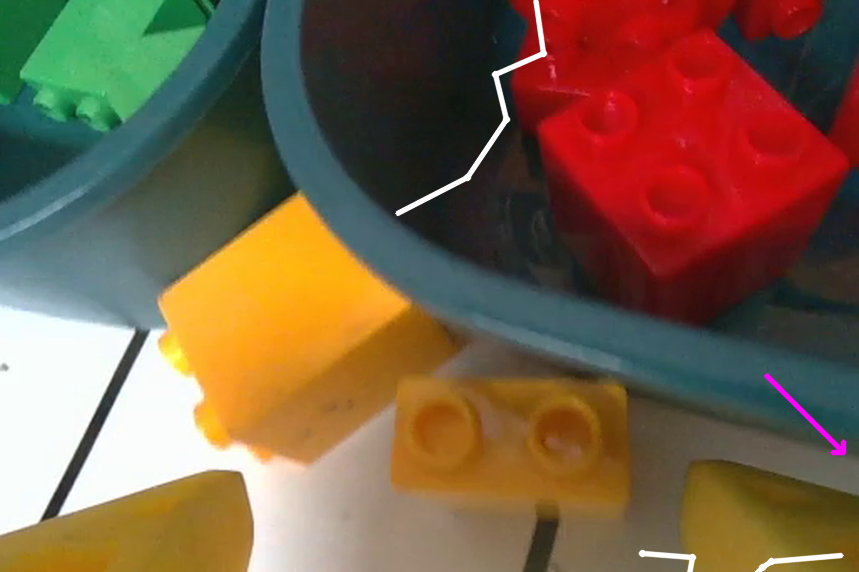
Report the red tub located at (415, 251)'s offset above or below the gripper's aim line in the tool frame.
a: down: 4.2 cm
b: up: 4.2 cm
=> b: up: 4.2 cm
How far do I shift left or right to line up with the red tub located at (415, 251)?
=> left: 0.5 cm
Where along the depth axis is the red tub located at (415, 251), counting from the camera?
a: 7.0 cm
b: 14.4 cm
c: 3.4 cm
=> a: 7.0 cm
